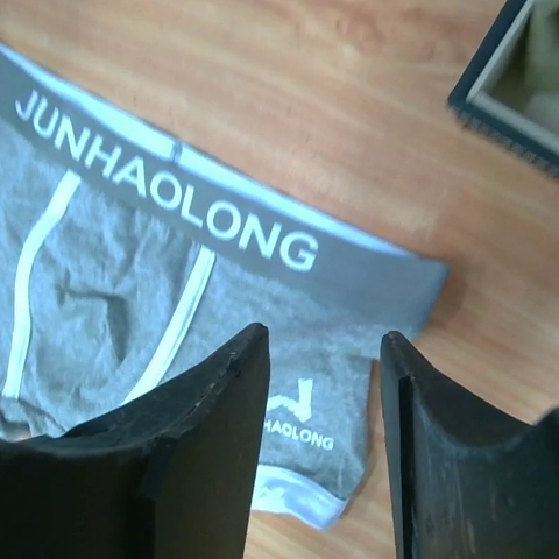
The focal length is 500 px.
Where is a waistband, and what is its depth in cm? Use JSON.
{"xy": [263, 230], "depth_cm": 24.7}
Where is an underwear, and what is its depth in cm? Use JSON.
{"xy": [78, 243], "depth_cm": 27.3}
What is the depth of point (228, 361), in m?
0.113
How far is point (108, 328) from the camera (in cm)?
27.1
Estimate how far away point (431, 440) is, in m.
0.068
